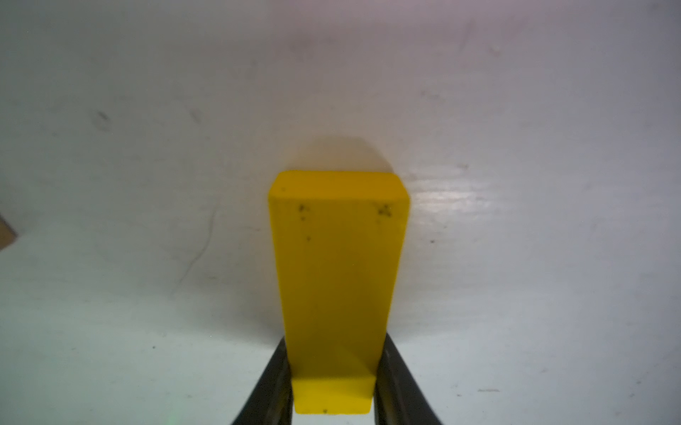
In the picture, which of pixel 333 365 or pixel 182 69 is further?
pixel 333 365

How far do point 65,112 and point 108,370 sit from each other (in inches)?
4.00

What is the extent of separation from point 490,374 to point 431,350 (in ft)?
0.11

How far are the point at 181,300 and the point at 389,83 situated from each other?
85 mm

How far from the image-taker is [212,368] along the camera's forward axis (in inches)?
3.79

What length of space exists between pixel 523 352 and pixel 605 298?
0.104 feet

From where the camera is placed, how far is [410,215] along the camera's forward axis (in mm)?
61

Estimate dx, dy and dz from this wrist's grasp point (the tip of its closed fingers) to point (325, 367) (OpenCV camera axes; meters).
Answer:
(-0.004, -0.001, -0.016)

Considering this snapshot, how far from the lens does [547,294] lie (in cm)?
7.4

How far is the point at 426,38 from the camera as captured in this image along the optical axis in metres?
0.04

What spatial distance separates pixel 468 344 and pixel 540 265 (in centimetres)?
3.8

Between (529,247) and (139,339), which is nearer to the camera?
(529,247)

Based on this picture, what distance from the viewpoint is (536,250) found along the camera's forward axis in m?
0.07

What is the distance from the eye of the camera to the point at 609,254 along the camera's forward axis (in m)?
0.07

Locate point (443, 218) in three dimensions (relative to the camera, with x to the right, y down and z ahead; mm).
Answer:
(27, 2, 61)

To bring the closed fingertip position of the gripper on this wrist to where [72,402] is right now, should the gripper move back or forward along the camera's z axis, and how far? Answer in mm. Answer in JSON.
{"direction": "forward", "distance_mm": 18}

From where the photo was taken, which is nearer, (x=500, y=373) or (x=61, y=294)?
(x=61, y=294)

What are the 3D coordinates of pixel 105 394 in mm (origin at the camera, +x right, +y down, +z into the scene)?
(-106, 79, 109)

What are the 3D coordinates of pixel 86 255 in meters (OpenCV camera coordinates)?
(-0.073, 0.012, 0.069)

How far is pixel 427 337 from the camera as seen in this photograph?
0.280 feet

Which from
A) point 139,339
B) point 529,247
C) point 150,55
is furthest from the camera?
point 139,339

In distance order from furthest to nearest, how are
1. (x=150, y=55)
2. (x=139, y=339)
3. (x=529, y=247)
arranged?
(x=139, y=339)
(x=529, y=247)
(x=150, y=55)

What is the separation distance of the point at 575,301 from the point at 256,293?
0.331ft

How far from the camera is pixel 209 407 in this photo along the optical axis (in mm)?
114

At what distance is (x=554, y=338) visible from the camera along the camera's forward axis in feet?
0.28

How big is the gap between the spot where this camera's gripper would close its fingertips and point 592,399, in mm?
119

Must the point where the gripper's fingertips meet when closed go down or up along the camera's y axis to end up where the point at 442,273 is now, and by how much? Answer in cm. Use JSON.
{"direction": "up", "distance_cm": 3.3}
